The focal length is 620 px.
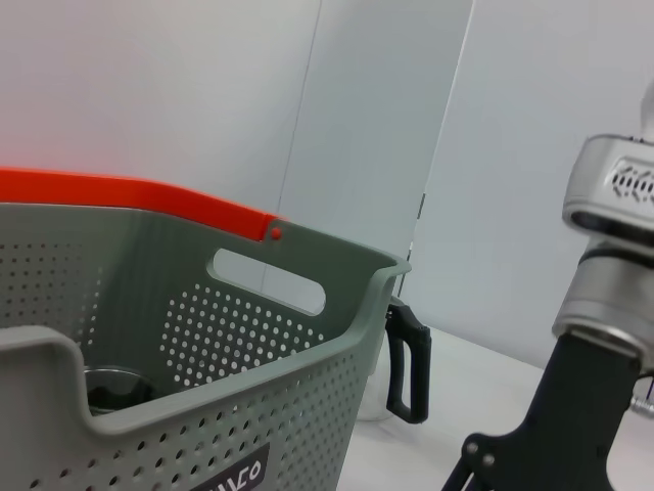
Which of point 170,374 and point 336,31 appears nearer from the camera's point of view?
point 170,374

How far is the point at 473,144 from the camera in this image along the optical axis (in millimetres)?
978

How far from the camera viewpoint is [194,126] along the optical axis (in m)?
0.564

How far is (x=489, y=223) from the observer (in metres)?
0.970

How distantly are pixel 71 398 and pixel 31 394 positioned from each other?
12mm

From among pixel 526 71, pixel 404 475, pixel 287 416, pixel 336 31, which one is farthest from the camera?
pixel 526 71

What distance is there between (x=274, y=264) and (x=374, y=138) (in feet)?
1.339

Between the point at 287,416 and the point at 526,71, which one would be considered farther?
the point at 526,71

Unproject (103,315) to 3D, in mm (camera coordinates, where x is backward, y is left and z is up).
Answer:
(-509, 176, -54)

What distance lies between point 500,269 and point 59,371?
2.824 ft

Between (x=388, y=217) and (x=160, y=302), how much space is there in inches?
19.47

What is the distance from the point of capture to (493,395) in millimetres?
761

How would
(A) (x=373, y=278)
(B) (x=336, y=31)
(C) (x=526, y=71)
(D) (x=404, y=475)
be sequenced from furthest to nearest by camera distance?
(C) (x=526, y=71)
(B) (x=336, y=31)
(D) (x=404, y=475)
(A) (x=373, y=278)

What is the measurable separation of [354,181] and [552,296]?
1.160 ft

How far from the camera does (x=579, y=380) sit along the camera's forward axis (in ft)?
1.096

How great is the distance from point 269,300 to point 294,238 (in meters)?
0.053

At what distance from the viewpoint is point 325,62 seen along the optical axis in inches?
27.39

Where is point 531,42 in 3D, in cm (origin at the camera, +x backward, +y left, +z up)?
(-92.8, -31.3, 30.6)

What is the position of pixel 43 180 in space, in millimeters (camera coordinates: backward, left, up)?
(-441, 194, 48)

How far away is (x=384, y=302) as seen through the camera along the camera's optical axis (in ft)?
1.230

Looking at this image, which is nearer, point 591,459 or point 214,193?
point 591,459

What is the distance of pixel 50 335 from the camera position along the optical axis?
0.171 m

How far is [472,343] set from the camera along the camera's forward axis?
37.99 inches
